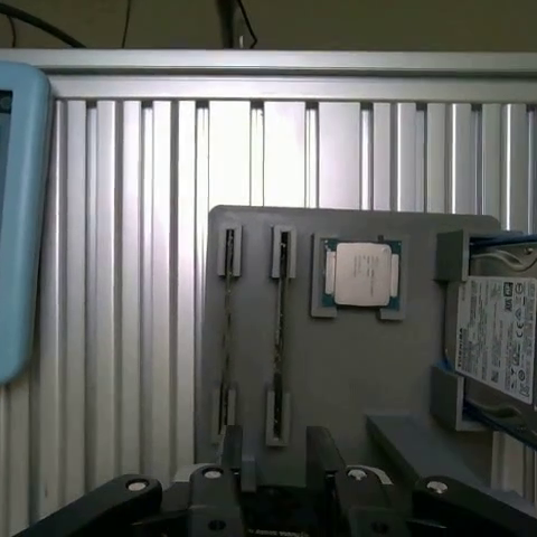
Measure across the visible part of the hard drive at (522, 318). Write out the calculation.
Real span ≈ 10.6 cm
Opposite edges: (522, 236), (522, 441)
Apparent span = 441 - 236 = 205 px
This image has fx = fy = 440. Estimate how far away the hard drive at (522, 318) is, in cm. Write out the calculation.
Distance = focal length · real span / apparent span = 440 · 10.6 / 205 = 22.8 cm
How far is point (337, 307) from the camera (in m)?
0.31
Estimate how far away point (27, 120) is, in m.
0.28
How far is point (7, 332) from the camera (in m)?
0.28
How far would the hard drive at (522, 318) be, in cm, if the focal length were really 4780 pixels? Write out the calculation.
Distance = focal length · real span / apparent span = 4780 · 10.6 / 205 = 247.2 cm
